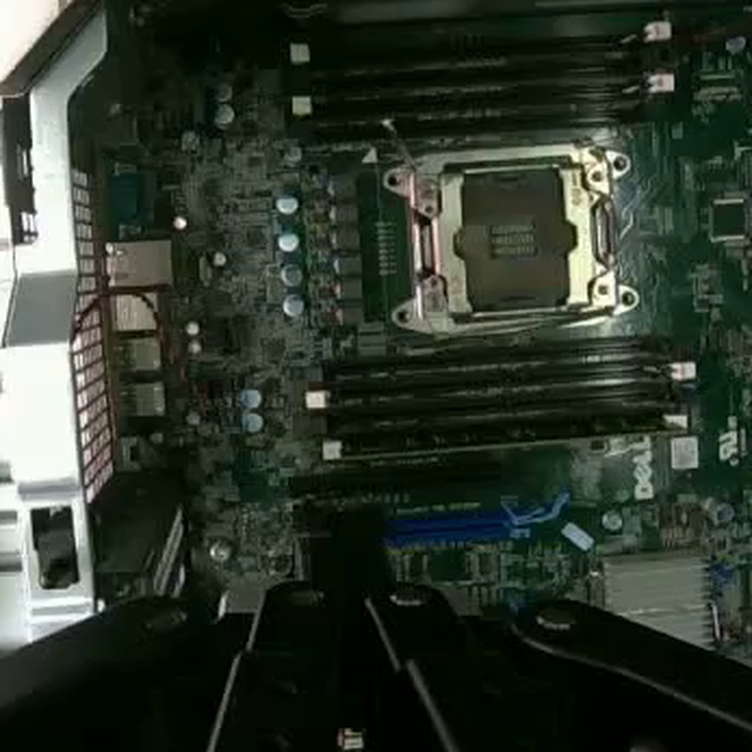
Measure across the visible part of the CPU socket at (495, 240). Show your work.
Actual span ≈ 8.4 cm
Endpoints: (412, 246), (613, 233)
Span in the image = √((613 - 412)² + (246 - 233)²) = 201 px
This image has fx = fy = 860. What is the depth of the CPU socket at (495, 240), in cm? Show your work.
Depth = focal length · actual span / span in the image = 860 · 8.4 / 201 = 35.9 cm
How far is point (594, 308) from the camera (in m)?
0.353
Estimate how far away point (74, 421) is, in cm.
20.3
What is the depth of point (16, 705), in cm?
8.4
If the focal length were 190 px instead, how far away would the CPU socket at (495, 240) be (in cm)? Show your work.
Depth = focal length · actual span / span in the image = 190 · 8.4 / 201 = 7.9 cm
